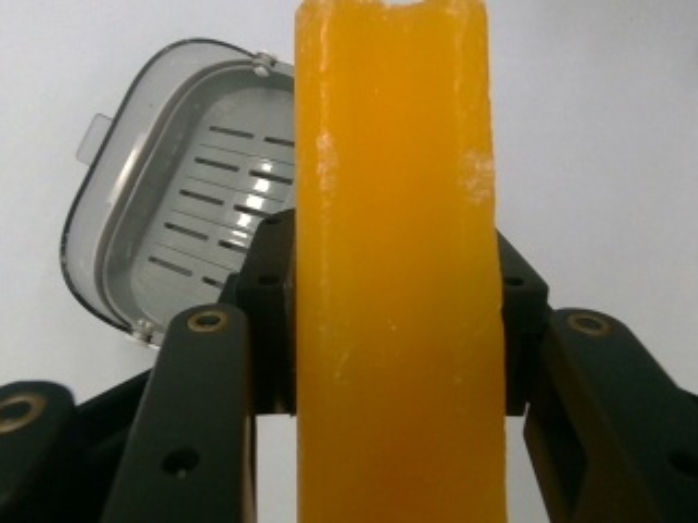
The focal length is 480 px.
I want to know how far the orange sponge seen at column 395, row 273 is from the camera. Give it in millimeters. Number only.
67
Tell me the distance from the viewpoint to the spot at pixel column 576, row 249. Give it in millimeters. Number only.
224
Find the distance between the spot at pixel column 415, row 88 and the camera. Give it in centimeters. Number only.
6.8
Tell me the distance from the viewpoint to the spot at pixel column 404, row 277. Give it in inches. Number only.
2.6
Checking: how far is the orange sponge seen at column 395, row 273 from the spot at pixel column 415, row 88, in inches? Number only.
1.1
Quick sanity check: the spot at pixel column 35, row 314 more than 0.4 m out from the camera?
No
